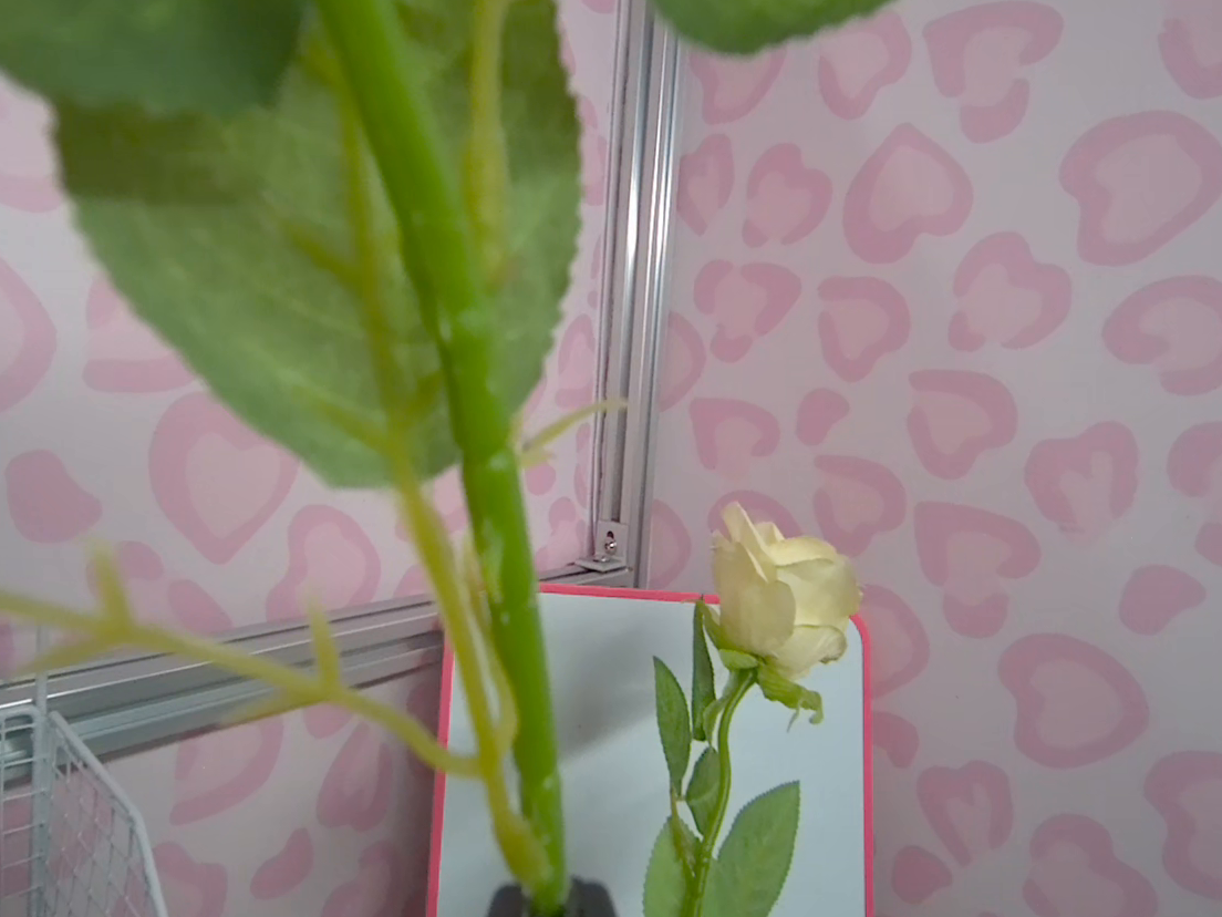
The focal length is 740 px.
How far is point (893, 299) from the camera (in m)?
0.470
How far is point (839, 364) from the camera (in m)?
0.494
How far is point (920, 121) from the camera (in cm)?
45.5
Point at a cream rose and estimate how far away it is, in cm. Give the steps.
Pixel: (785, 581)
Endpoints: (713, 570), (843, 625)
Span in the image = √((843 − 713)² + (625 − 570)²) = 141 px
Physical span ≈ 5.6 cm
Depth = focal length × physical span ÷ span in the image = 740 × 5.6 ÷ 141 = 29.4 cm
